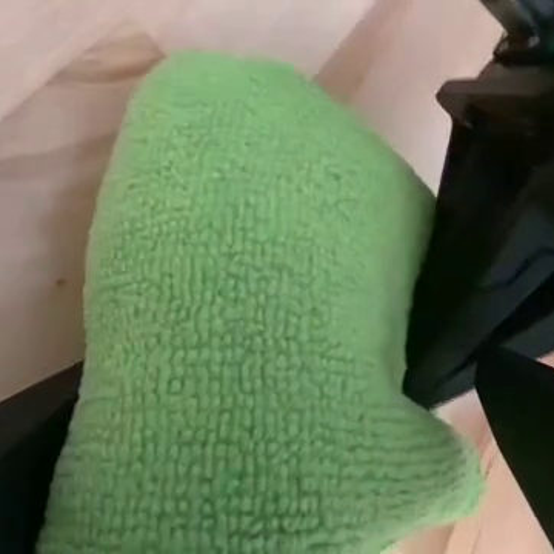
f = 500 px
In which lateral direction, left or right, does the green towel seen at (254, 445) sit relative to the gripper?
left
